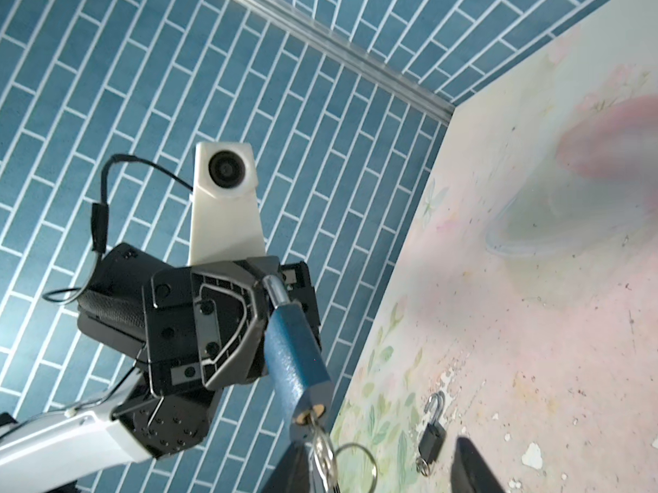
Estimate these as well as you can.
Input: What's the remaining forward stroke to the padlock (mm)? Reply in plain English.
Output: That'd be 208 mm.
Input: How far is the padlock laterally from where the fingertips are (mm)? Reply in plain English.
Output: Roughly 66 mm right.
